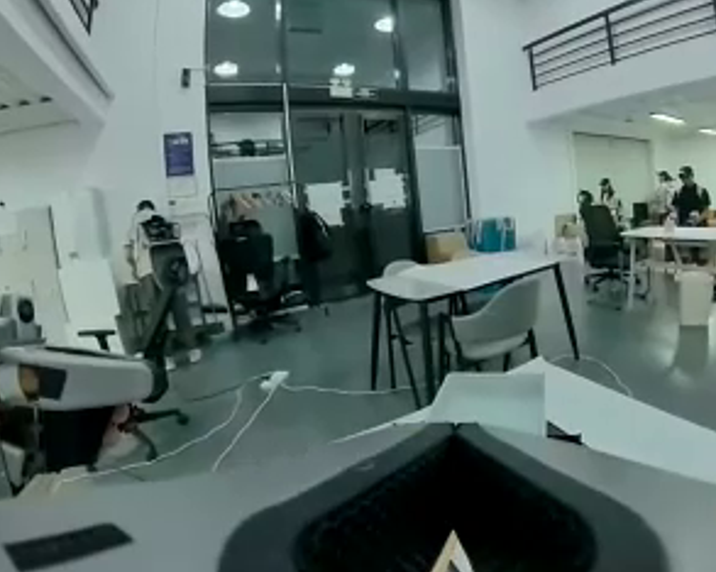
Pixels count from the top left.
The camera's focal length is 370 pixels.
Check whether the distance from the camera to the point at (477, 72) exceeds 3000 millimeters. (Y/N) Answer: Y
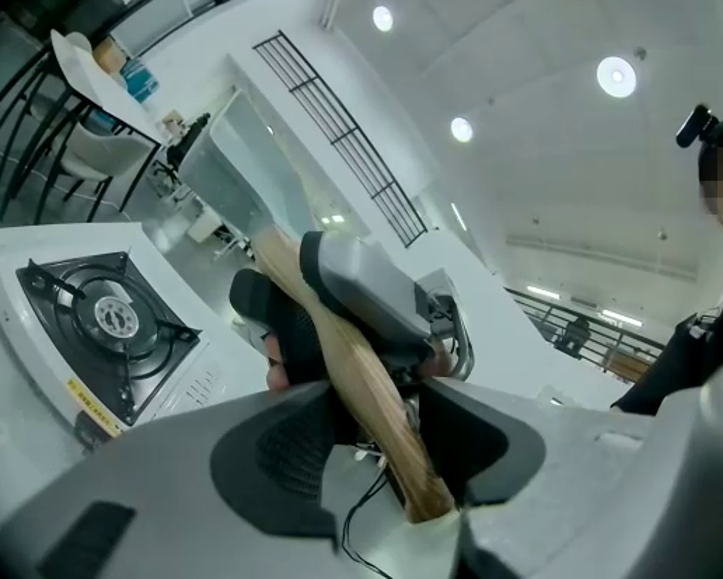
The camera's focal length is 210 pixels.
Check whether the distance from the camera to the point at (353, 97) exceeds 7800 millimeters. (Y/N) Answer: N
